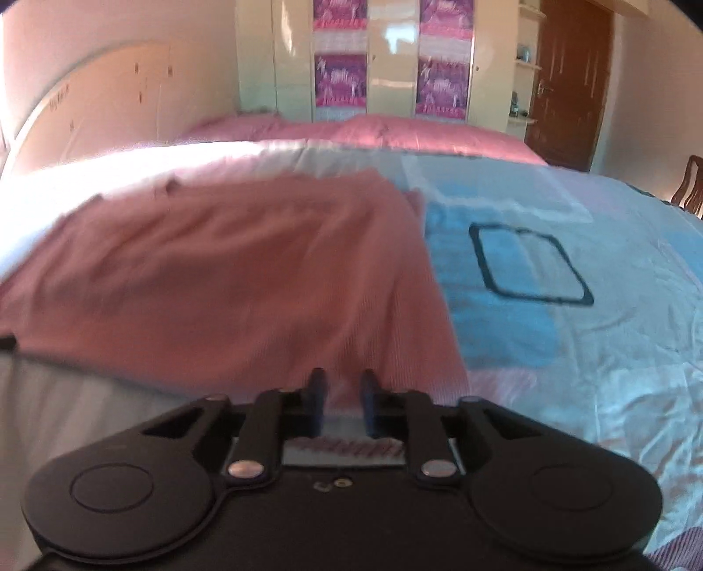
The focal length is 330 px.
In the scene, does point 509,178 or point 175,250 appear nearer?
point 175,250

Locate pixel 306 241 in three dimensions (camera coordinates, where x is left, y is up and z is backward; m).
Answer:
(0.037, 0.051, -0.256)

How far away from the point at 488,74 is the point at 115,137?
241.5 cm

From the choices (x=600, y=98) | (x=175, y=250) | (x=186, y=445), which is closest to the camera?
(x=186, y=445)

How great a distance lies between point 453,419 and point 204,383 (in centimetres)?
14.0

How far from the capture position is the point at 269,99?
209.3 centimetres

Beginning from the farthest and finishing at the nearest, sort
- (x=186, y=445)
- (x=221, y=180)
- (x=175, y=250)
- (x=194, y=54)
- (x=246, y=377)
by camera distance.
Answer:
1. (x=194, y=54)
2. (x=221, y=180)
3. (x=175, y=250)
4. (x=246, y=377)
5. (x=186, y=445)

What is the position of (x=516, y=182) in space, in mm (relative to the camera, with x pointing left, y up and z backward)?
(-221, 167, -386)

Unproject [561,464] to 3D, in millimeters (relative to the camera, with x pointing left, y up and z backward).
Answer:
(-43, -33, -53)

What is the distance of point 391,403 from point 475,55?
2.641 metres

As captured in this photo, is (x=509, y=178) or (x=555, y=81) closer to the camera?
(x=509, y=178)

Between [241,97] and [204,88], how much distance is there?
52.9 cm

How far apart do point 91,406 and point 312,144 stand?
46.1cm

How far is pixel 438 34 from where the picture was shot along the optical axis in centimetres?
169.1

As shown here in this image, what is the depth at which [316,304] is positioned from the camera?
20.5cm

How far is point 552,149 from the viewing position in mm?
2402

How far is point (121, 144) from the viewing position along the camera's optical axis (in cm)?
110.9

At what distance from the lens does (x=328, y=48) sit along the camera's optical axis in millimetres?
1829

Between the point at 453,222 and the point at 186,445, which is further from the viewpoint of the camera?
the point at 453,222

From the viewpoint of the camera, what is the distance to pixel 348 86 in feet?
6.625

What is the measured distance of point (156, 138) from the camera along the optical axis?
132.9 cm

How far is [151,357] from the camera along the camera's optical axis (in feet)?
0.589

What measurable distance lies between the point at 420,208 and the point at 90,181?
0.609 m
